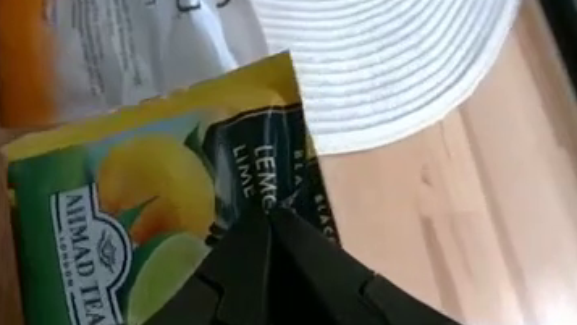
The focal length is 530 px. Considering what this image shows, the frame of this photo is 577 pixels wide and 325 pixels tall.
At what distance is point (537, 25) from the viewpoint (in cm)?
33.1

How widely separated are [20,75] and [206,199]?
7.4cm

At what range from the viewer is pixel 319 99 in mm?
234

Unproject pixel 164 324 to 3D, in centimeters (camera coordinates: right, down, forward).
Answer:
(-1.4, 1.9, 6.0)

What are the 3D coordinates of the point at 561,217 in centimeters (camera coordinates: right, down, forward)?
(13.8, 2.8, 28.6)

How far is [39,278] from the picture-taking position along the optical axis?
0.373ft

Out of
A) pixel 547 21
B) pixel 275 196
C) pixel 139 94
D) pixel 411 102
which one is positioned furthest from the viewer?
pixel 547 21

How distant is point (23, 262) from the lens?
0.12 meters

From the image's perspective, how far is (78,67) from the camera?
0.14 m

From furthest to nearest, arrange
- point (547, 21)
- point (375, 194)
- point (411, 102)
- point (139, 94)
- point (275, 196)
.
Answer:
point (547, 21), point (411, 102), point (375, 194), point (139, 94), point (275, 196)

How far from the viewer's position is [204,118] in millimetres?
115

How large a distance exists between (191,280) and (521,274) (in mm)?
227

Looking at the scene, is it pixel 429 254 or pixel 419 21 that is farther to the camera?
pixel 419 21

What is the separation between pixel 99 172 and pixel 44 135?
0.02m

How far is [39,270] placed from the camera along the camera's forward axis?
0.374 feet

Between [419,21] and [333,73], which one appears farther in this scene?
[419,21]

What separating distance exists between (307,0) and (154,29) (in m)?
0.13

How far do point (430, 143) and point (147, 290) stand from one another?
7.10 inches

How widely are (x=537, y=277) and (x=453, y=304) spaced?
5.6cm

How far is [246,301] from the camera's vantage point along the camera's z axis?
0.07 meters

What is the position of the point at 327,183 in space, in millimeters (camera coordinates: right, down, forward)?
(15, 9, 223)

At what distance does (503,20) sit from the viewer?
0.31 meters
